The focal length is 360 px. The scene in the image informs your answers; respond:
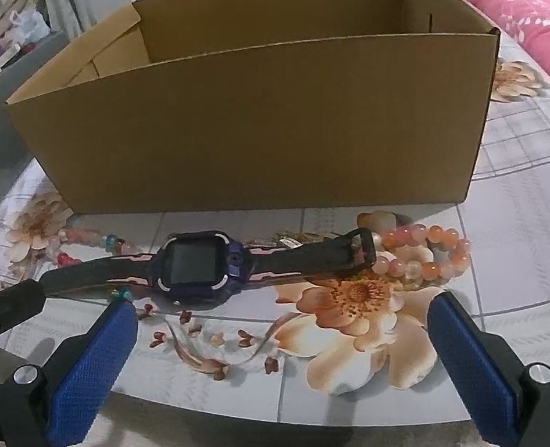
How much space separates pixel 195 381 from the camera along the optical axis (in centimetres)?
16.7

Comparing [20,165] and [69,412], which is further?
[20,165]

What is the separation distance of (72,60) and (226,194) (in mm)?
187

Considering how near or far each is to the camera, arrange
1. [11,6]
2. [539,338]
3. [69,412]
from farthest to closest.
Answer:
[11,6] > [539,338] > [69,412]

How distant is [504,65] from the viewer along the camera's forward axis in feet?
0.909

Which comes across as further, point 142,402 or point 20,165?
point 20,165

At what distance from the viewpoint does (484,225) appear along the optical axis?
0.190 m

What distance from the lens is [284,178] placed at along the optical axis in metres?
0.208

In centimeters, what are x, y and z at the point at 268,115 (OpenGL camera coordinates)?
(-0.3, 5.4, -17.2)

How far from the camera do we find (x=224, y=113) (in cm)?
17.4

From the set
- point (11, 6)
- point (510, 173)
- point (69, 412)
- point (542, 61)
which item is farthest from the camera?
point (11, 6)

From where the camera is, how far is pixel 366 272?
19.0cm

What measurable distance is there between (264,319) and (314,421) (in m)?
0.061

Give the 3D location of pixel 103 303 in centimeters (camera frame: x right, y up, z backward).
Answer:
(-11.0, -5.2, -20.7)

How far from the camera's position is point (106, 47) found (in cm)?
28.8

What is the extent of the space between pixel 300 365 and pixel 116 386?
10.2 cm

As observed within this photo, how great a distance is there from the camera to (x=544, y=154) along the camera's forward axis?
19.7 cm

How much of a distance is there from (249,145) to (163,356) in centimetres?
12.4

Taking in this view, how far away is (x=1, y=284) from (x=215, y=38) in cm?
32.3

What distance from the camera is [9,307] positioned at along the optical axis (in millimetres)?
129

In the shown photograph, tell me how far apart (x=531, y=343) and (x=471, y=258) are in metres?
0.062

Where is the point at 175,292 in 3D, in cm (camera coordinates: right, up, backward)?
(-5.4, -3.8, -18.8)

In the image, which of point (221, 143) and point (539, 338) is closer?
point (539, 338)
